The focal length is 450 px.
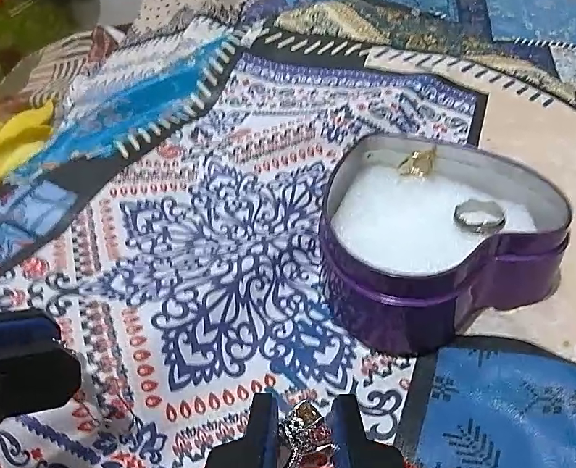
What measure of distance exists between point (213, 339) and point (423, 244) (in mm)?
82

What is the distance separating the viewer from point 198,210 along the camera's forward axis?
0.21 meters

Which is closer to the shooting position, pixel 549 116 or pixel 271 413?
pixel 271 413

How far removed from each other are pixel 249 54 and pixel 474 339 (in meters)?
0.24

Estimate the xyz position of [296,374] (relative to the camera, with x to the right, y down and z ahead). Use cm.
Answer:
(0.3, 4.7, 14.4)

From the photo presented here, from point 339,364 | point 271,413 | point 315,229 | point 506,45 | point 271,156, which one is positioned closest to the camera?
point 271,413

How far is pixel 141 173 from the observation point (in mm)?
223

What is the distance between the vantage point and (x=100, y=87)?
0.55 meters

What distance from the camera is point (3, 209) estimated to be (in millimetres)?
188

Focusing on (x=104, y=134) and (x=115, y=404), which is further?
(x=104, y=134)

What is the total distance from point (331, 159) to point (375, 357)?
0.12 m

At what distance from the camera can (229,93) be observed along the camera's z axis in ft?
0.95

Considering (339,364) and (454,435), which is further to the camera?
(339,364)

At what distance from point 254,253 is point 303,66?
173 millimetres

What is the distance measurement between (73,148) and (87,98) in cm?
34.9

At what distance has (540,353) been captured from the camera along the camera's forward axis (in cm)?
13.1

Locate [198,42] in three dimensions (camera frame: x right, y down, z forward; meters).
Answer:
(-0.103, -0.227, 0.486)

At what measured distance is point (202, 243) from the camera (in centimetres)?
19.5

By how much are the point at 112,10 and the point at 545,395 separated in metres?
1.87

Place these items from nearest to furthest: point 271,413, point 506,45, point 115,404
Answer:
1. point 271,413
2. point 115,404
3. point 506,45

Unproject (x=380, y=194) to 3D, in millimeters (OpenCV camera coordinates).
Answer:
(39, -17, 186)

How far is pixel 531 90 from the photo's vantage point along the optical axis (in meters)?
0.27

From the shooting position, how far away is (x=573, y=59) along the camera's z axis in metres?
0.49
